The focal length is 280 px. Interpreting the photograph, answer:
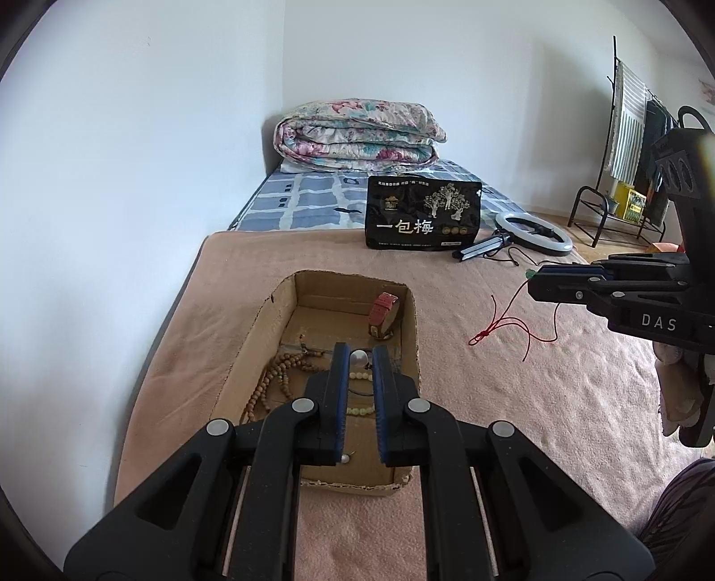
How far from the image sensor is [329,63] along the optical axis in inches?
46.60

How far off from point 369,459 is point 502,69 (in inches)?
81.41

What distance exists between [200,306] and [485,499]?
44.8 centimetres

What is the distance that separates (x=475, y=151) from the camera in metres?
1.57

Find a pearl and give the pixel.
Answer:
[359,358]

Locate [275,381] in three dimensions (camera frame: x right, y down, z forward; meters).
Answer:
(-0.096, 0.115, 0.296)

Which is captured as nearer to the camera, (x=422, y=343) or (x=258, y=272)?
(x=422, y=343)

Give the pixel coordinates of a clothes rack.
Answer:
(626, 157)

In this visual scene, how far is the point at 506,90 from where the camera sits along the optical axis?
130.1cm

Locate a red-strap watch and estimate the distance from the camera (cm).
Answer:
[384,309], 32.7 cm

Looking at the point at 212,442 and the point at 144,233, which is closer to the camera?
the point at 212,442

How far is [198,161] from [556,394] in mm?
756

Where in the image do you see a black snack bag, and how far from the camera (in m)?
(422, 212), 0.523 m

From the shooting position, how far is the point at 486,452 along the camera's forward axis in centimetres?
6.2

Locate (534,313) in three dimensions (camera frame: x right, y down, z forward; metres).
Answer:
(0.309, 0.056, 0.413)

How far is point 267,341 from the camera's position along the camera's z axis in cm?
31.4

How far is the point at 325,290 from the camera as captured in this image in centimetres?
39.0

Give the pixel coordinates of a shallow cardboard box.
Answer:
[405, 344]

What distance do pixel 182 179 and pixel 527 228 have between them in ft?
3.05

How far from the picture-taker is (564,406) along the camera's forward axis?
0.858 ft

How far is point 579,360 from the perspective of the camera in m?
0.32

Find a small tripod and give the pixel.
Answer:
(534, 233)

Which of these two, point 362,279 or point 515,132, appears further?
point 515,132
